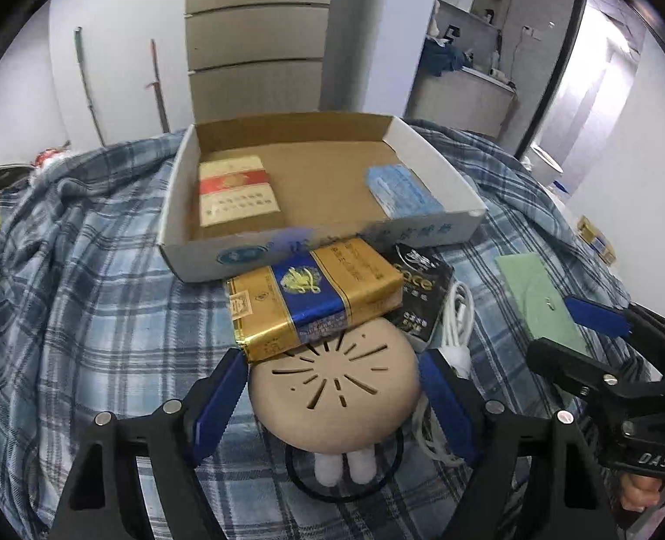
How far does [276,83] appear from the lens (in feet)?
2.76

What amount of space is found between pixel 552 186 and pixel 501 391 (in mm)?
2591

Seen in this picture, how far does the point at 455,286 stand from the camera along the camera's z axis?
0.541 feet

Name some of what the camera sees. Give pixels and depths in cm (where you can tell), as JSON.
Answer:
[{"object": "white cable", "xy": [458, 317]}, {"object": "blue tissue packet", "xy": [404, 191], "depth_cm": 20.4}, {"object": "black sachet", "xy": [421, 287], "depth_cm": 15.7}, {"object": "beige bun-shaped soft toy", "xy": [339, 387], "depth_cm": 10.2}, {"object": "black ring", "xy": [299, 475]}, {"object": "cardboard tray", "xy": [230, 256], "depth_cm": 14.9}]

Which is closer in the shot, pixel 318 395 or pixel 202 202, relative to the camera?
pixel 318 395

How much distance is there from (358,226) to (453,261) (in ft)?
0.32

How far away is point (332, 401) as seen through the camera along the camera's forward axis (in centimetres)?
9.5

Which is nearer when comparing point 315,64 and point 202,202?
point 202,202

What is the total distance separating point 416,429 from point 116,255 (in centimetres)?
25.1

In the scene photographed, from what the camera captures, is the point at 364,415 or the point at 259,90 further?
the point at 259,90

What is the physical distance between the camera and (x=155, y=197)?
0.702 ft

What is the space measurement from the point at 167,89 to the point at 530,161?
100.26 inches

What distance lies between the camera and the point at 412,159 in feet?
0.90

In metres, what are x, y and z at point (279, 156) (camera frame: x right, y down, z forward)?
(-0.056, -0.119, 0.261)

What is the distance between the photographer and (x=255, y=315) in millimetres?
117

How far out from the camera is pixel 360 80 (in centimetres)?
105.7

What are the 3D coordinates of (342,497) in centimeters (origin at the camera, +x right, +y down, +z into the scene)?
(0.5, 11.1, 9.6)

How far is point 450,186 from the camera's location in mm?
227
